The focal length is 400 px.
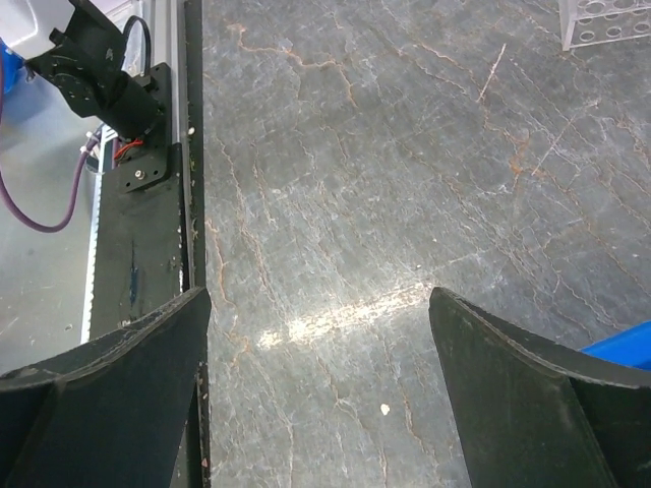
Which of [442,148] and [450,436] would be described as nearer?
[450,436]

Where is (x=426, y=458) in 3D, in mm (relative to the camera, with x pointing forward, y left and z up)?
(268, -70, -145)

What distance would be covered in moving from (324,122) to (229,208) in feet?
0.438

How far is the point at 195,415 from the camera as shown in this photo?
1.116ft

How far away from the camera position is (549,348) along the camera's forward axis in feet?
0.293

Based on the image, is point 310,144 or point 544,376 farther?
point 310,144

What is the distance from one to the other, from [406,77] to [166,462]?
0.388 meters

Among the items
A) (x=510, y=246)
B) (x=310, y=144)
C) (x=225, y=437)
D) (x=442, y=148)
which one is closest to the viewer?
(x=510, y=246)

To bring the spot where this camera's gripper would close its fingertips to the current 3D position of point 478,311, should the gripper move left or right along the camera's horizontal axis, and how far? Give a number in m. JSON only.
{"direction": "right", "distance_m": 0.048}

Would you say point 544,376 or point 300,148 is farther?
point 300,148

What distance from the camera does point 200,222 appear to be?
0.425 meters

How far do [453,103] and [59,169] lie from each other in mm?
521

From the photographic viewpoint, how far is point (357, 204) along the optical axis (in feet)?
1.184

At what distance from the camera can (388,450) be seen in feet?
0.911

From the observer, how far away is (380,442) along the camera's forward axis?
28.1cm

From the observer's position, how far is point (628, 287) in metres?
0.264

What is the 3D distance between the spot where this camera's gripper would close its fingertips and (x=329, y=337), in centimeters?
18.3

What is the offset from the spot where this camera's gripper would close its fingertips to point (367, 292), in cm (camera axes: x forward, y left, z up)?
(17.7, -3.8, -1.8)

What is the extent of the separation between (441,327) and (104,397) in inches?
4.01

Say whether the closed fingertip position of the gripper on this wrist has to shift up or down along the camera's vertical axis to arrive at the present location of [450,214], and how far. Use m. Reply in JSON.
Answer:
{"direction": "up", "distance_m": 0.046}

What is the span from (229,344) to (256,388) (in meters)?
0.049

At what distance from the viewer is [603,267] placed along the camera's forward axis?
273 millimetres

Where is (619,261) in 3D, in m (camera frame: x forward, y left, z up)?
(0.271, -0.204, -0.012)

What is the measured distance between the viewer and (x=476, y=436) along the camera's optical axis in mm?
107

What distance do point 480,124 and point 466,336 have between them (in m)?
0.286

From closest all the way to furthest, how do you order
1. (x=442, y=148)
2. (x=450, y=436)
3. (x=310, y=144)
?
(x=450, y=436), (x=442, y=148), (x=310, y=144)

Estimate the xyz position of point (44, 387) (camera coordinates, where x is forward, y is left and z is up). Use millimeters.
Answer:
(65, 46, -24)
